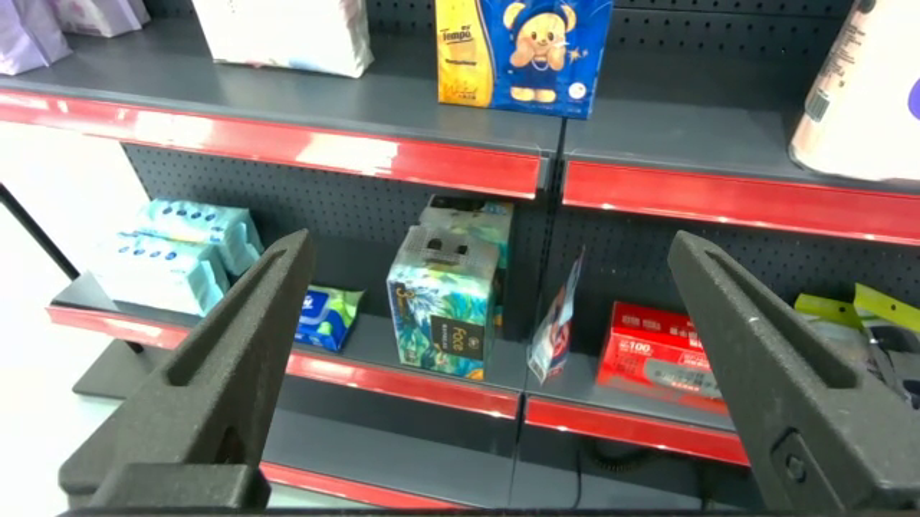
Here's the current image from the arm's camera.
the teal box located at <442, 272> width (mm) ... 137
